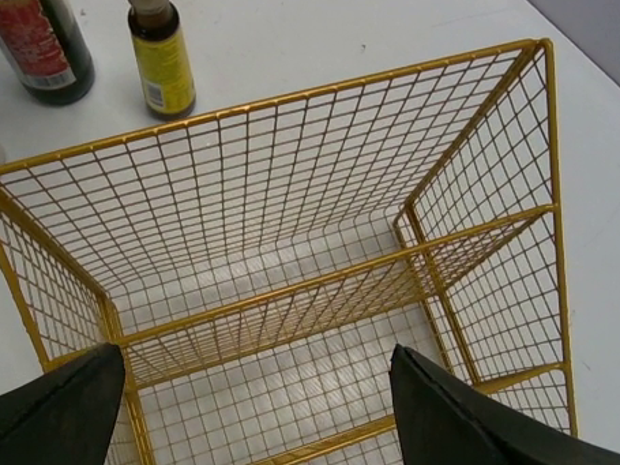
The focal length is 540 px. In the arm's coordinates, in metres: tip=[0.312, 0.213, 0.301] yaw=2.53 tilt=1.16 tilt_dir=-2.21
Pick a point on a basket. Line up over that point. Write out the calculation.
Basket: at (258, 246)
Going straight down, the gripper lands at: (243, 414)
Offset right in the picture ≈ 0.009 m
Offset up in the picture ≈ 0.138 m
Picture right, in the arm's axes = (cos(yaw), sin(yaw)) = (cos(2.53), sin(2.53)) = (-0.819, 0.574)
Picture up, in the arm's axes = (-sin(yaw), cos(yaw)) = (-0.574, -0.819)
Move = offset right · picture right + offset up · picture up = 0.009 · (-0.819, 0.574) + 0.138 · (-0.574, -0.819) = (-0.087, -0.108) m
Goal = tip + move = (0.312, 0.213) + (-0.087, -0.108) = (0.225, 0.105) m
Distance to move = √((-0.087)² + (-0.108)²) = 0.139 m
Lined up already (within 0.02 m)? 0.139 ≥ 0.02, so no
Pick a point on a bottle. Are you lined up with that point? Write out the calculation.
Bottle: at (19, 0)
Going straight down, the gripper lands at: (243, 414)
Offset right in the picture ≈ -0.158 m
Offset up in the picture ≈ 0.260 m
Picture right, in the arm's axes = (cos(yaw), sin(yaw)) = (cos(2.53), sin(2.53)) = (-0.819, 0.574)
Picture up, in the arm's axes = (-sin(yaw), cos(yaw)) = (-0.574, -0.819)
Move = offset right · picture right + offset up · picture up = -0.158 · (-0.819, 0.574) + 0.260 · (-0.574, -0.819) = (-0.020, -0.304) m
Goal = tip + move = (0.312, 0.213) + (-0.020, -0.304) = (0.292, -0.091) m
Distance to move = √((-0.020)² + (-0.304)²) = 0.305 m
Lined up (within 0.02 m)? 0.305 ≥ 0.02, so no
